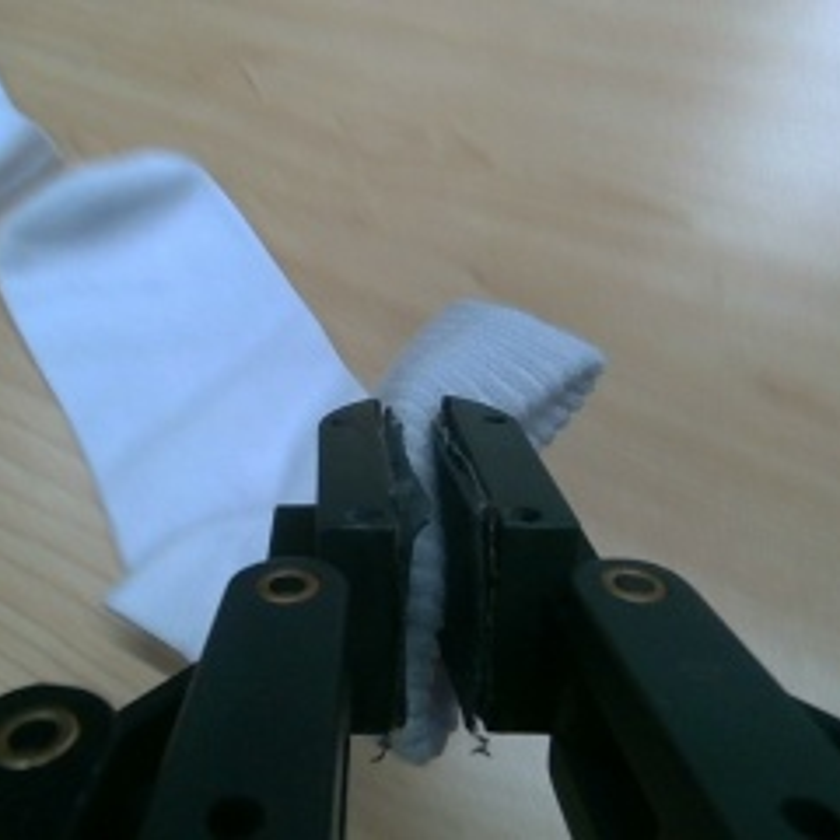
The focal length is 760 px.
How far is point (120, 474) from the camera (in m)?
0.223
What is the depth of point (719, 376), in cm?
22.3
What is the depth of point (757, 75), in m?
0.284
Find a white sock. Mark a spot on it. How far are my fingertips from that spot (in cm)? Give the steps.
Where the fingertips would meet: pixel (405, 463), depth ~ 11.2 cm
White sock: pixel (180, 344), depth ~ 24.1 cm
Forward = object depth - fingertip depth = 24.1 - 11.2 = 12.9 cm
Right of the fingertips ~ -6.1 cm
Down from the fingertips ~ -3.0 cm
Straight-line distance = sqrt(forward**2 + right**2 + down**2) = sqrt(12.9**2 + (-6.1)**2 + (-3.0)**2) = 14.6 cm
